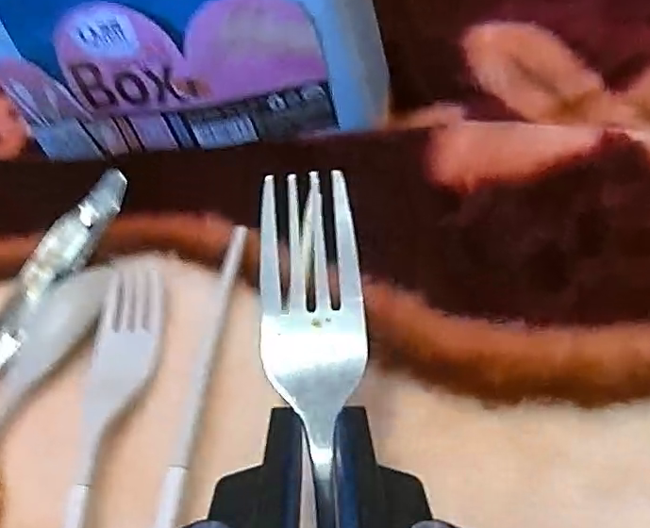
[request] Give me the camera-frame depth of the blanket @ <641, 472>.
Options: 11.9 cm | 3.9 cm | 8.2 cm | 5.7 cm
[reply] 11.9 cm
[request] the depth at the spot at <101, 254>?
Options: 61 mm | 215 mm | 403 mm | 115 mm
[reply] 215 mm
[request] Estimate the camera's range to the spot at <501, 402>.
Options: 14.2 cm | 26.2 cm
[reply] 14.2 cm
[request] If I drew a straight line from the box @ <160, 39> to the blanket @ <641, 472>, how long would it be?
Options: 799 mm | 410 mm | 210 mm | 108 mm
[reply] 210 mm
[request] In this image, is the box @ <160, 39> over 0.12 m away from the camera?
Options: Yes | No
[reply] Yes
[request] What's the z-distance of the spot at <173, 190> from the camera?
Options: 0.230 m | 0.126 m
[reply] 0.230 m
